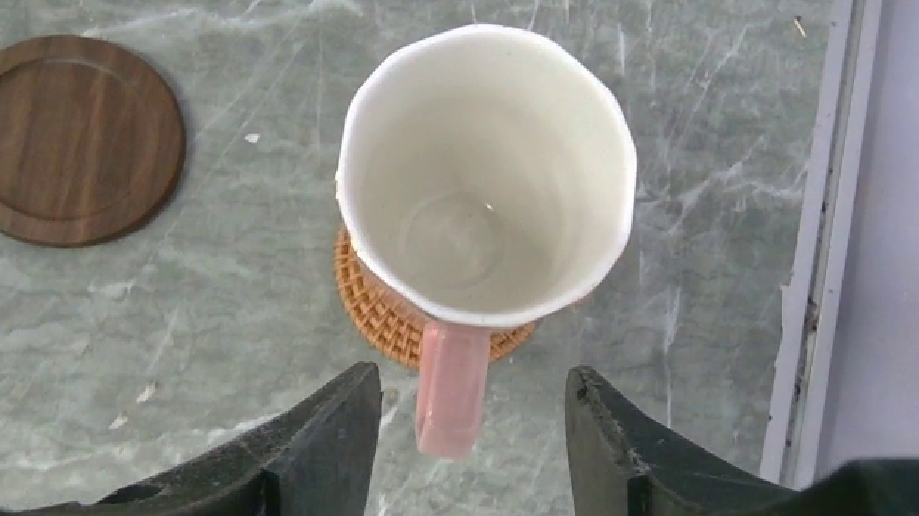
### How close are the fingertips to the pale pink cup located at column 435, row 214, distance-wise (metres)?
0.15 m.

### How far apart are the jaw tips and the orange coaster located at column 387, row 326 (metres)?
0.13 m.

